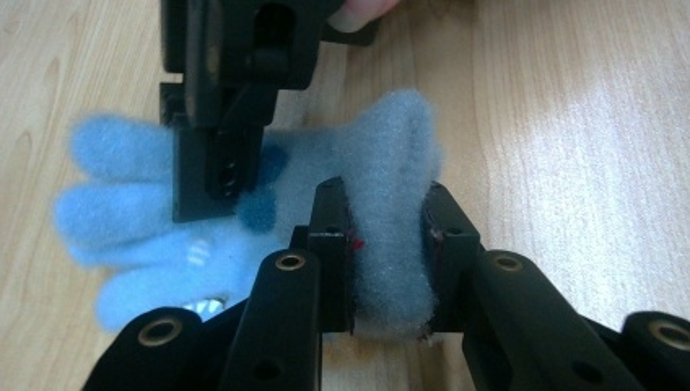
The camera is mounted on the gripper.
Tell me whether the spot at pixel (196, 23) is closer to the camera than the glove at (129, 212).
Yes.

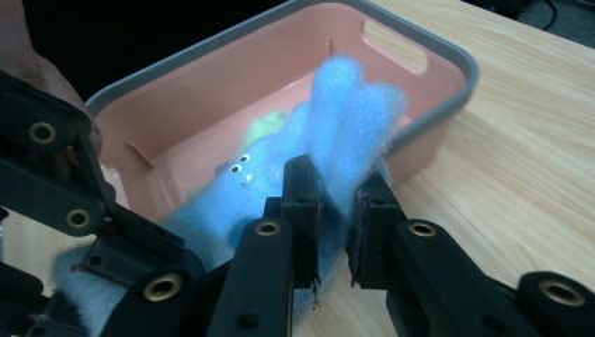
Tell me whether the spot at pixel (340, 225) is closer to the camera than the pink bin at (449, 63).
Yes.

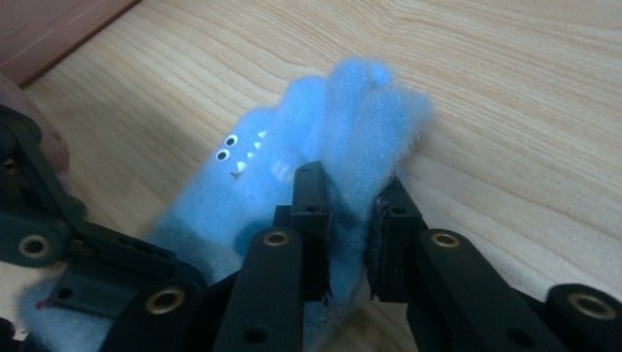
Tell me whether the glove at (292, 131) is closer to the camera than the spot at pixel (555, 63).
Yes.

